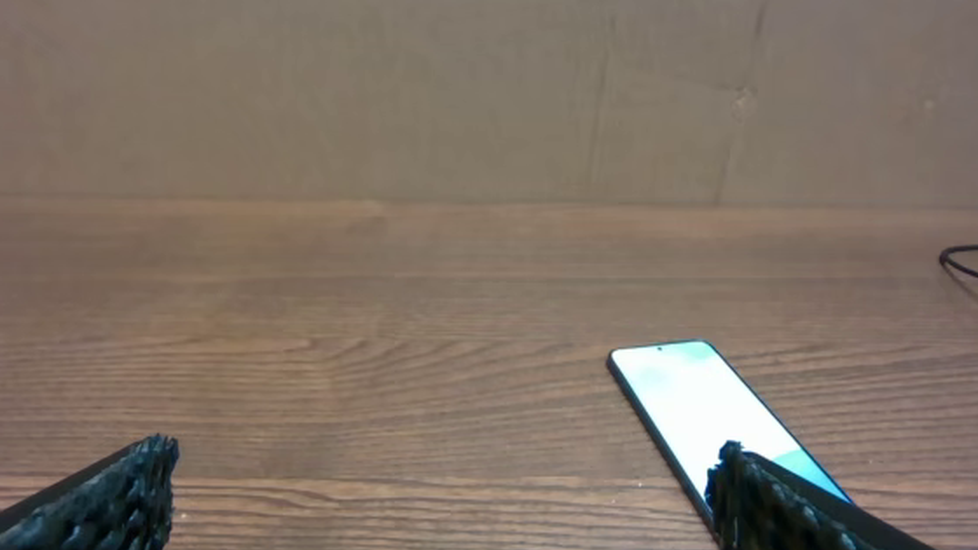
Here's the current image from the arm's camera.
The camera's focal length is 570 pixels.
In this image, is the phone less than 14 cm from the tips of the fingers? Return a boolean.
False

